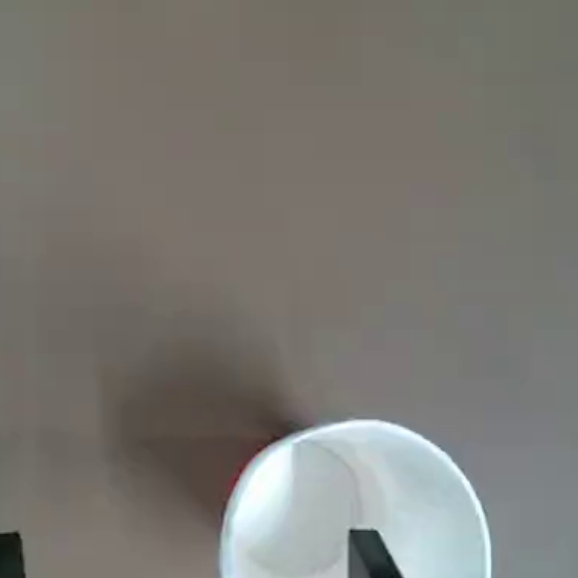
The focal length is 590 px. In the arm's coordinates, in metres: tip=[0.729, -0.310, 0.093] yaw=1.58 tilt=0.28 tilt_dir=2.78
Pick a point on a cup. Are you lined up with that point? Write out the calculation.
Cup: pixel (328, 481)
Where the gripper would land: (182, 499)
Offset right in the image: about 0.057 m
Offset up in the image: about 0.006 m
Image right, in the arm's axes = (cos(yaw), sin(yaw)) = (cos(1.58), sin(1.58)) = (-0.009, 1.000)
Image up, in the arm's axes = (-sin(yaw), cos(yaw)) = (-1.000, -0.009)
Move = offset right * image right + offset up * image up = 0.057 * (-0.009, 1.000) + 0.006 * (-1.000, -0.009) = (-0.007, 0.057) m
Target = tip + move = (0.729, -0.310) + (-0.007, 0.057) = (0.722, -0.253) m
Length of the move = sqrt((-0.007)^2 + 0.057^2) = 0.057 m
Lined up (within 0.02 m)? 0.057 >= 0.02, so no
